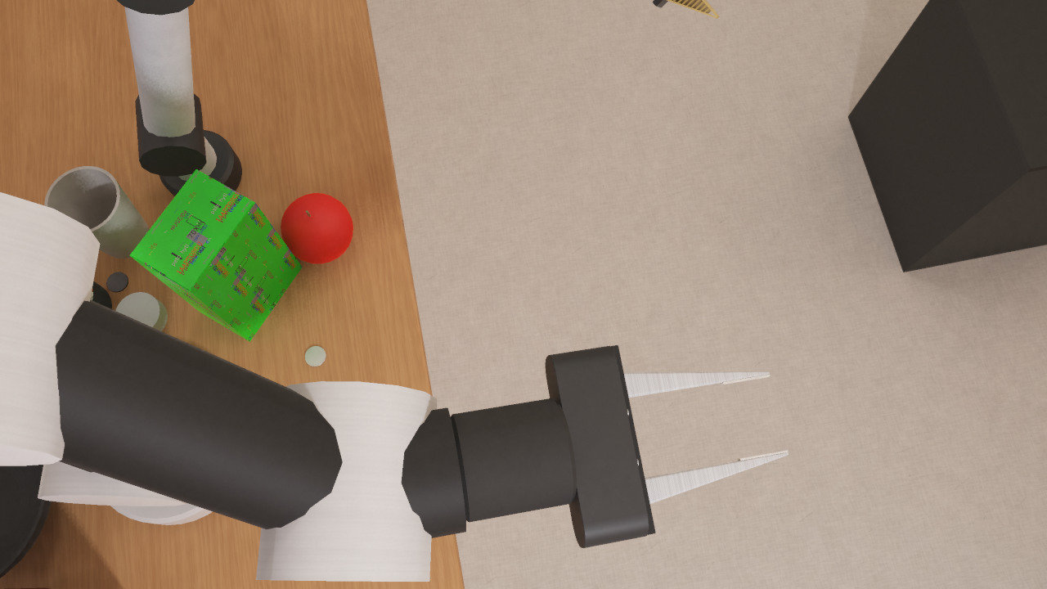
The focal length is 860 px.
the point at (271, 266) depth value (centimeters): 81.6
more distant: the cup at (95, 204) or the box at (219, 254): cup
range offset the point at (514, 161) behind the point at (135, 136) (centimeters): 101.4
